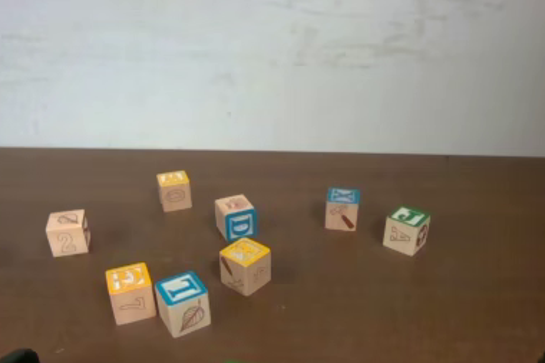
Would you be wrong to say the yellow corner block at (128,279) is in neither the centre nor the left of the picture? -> yes
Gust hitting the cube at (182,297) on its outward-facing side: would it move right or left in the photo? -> right
